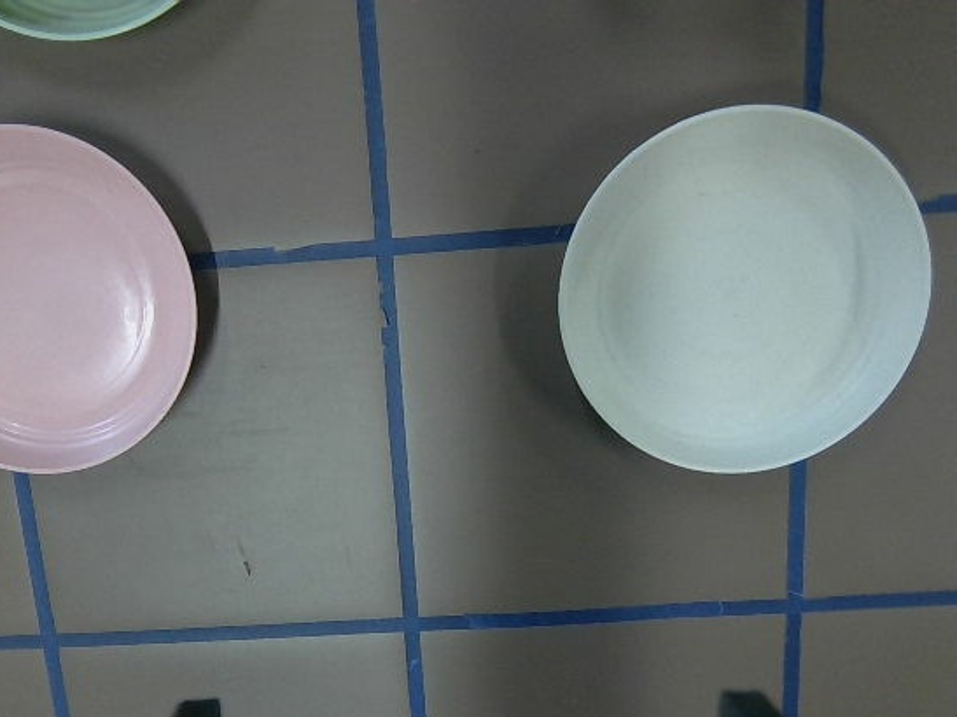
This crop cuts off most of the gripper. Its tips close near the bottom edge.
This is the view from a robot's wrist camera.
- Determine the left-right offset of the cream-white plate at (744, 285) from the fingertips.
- 17.8 cm right
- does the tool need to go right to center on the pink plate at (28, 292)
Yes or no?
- no
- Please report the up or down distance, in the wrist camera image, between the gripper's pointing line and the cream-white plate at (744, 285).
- 10.0 cm up
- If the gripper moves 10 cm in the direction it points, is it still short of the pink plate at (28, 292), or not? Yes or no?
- yes
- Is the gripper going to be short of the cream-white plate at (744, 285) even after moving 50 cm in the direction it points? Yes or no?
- no
